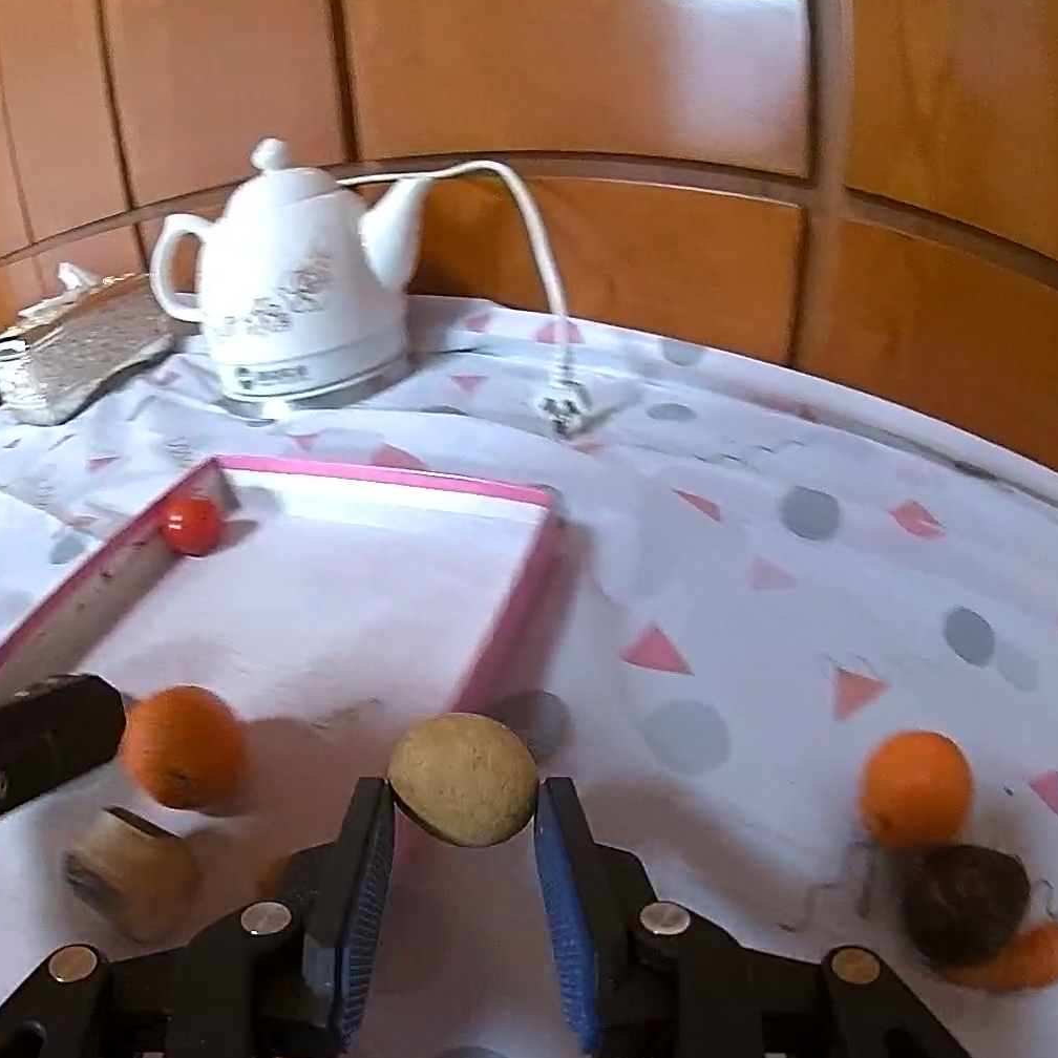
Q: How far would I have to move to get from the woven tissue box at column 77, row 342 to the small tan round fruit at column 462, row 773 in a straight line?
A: Roughly 23.6in.
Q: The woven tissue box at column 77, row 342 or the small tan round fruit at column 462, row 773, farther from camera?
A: The woven tissue box, I'd say.
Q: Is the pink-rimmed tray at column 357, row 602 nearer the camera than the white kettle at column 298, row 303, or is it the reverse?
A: Looks like the pink-rimmed tray.
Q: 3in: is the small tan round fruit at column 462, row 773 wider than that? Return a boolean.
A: False
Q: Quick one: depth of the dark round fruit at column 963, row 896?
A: Estimated at 5.2in.
